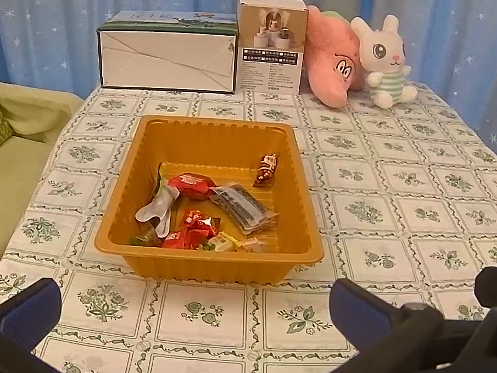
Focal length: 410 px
If the goal is to get the white rabbit nearer the photo's vertical midline, should I tap its left or right side?
=> right
A person stands in front of the camera, facing it. Which of their hands, left or right, is nearer to the pink plush?
=> left
